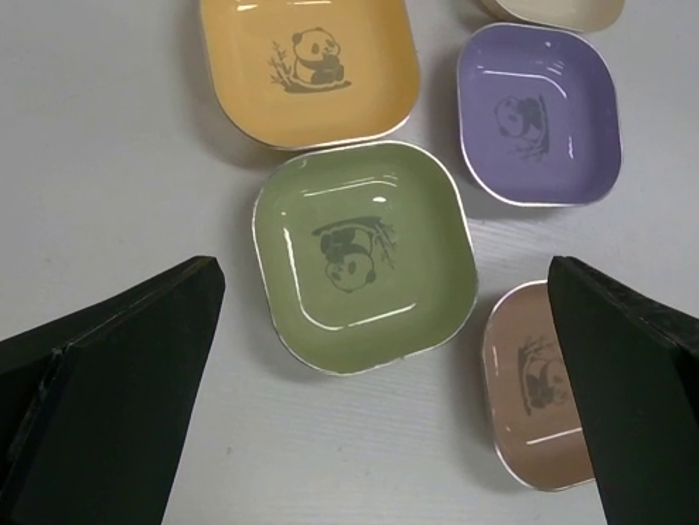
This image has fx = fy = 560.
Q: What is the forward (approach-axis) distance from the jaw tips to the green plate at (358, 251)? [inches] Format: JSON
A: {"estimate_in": 6}
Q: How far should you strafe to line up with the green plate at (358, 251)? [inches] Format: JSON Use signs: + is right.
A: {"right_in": -1}
